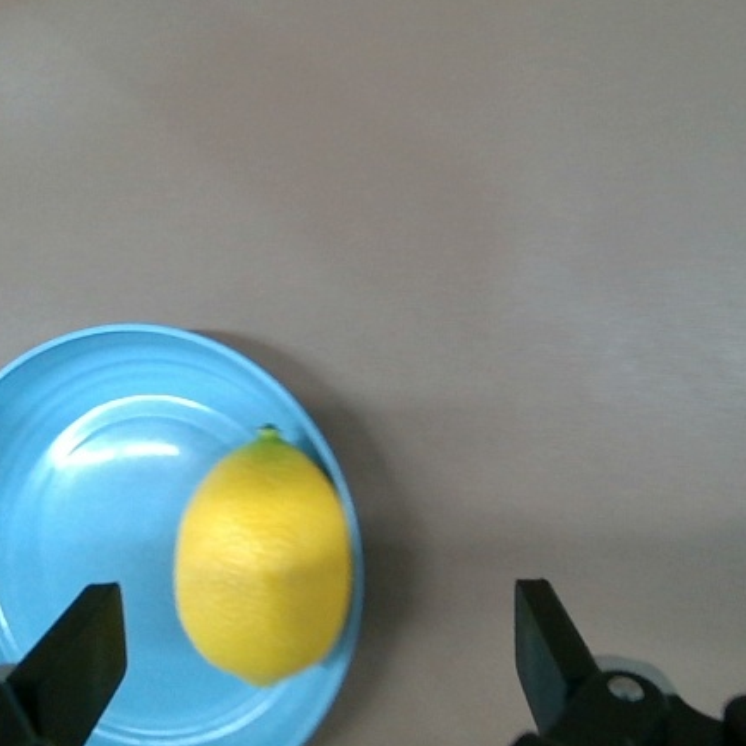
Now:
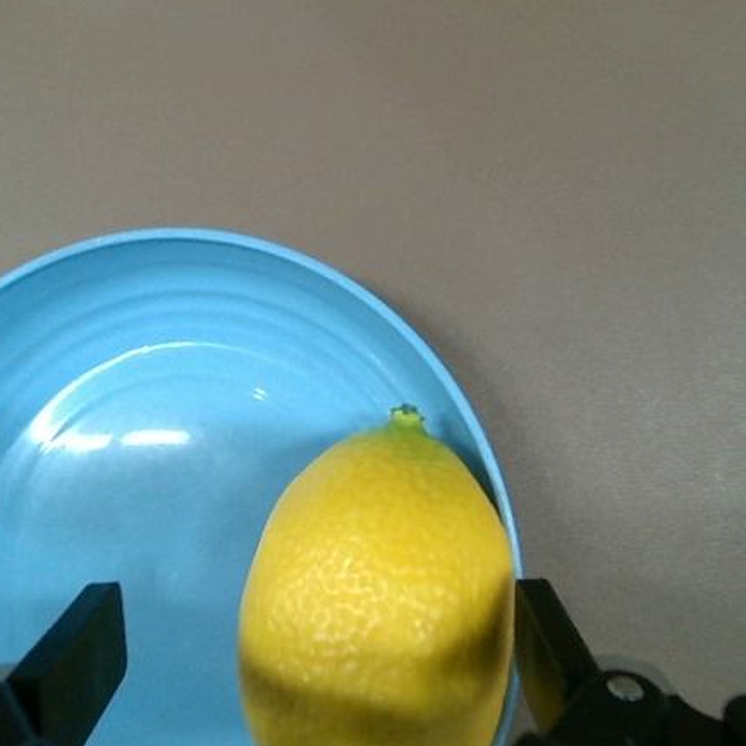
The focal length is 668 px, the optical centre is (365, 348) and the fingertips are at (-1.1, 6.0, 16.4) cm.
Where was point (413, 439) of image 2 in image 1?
[268, 447]
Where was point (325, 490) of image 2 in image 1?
[211, 490]
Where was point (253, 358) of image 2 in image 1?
[176, 402]
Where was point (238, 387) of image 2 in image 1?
[171, 422]
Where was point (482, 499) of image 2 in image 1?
[316, 479]
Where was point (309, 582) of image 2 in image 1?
[205, 547]
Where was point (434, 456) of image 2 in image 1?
[280, 457]
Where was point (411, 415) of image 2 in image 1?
[270, 430]
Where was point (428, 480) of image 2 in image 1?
[273, 475]
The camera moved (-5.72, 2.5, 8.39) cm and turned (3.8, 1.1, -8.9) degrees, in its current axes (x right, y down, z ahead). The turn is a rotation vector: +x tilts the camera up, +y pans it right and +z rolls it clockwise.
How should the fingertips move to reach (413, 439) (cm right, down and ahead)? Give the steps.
Same point in image 1: (268, 447)
Lens distortion: small
Without the rotation = (268, 447) rotated by (-3.8, -1.1, 8.9) degrees = (236, 475)
Disparity in x = 236 − 413 = -177 px
Pixels from centre = 236 − 365 = -129 px
Depth = (focal length × move right − pixels from centre × move ahead) ÷ disparity = (668 × (-5.72) − (-129) × 8.39) ÷ (-177) = (-3820.96 − (-1082.31)) ÷ (-177) = -2738.65 ÷ (-177) = 15.5 cm
Right of the camera = (x − centre x) × depth ÷ focal length = (413 − 365) × 15.5 ÷ 668 = 1.1 cm
Down from the camera = (y − centre y) × depth ÷ focal length = (439 − 348) × 15.5 ÷ 668 = 2.1 cm
Offset = (right, down, depth) − fingertips = (1.1, 2.1, 15.5) − (-1.1, 6.0, 16.4) = (2.2, -3.9, -0.9) cm
Between the fingers? no
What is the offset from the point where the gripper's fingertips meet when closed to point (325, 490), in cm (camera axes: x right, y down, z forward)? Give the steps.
Same point in image 1: (211, 490)
Lens distortion: small
Without the rotation = (211, 490) rotated by (-3.8, -1.1, 8.9) degrees = (171, 510)
Disparity in x = 171 − 325 = -154 px
Pixels from centre = 171 − 365 = -194 px
Depth = (focal length × move right − pixels from centre × move ahead) ÷ disparity = (668 × (-5.72) − (-194) × 8.39) ÷ (-154) = (-3820.96 − (-1627.66)) ÷ (-154) = -2193.3 ÷ (-154) = 14.2 cm
Right of the camera = (x − centre x) × depth ÷ focal length = (325 − 365) × 14.2 ÷ 668 = -0.9 cm
Down from the camera = (y − centre y) × depth ÷ focal length = (490 − 348) × 14.2 ÷ 668 = 3.0 cm
Offset = (right, down, depth) − fingertips = (-0.9, 3.0, 14.2) − (-1.1, 6.0, 16.4) = (0.2, -3.0, -2.2) cm
Between the fingers? no
